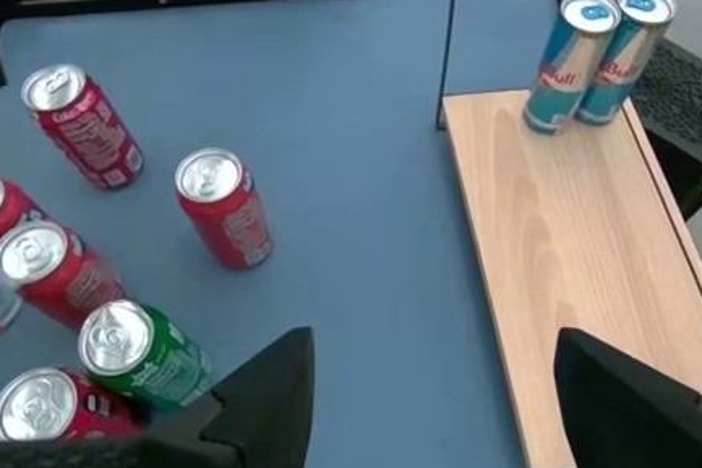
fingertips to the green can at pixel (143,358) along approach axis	21 cm
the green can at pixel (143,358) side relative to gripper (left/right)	left
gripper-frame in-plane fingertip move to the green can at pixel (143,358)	18 cm to the left / 13 cm down
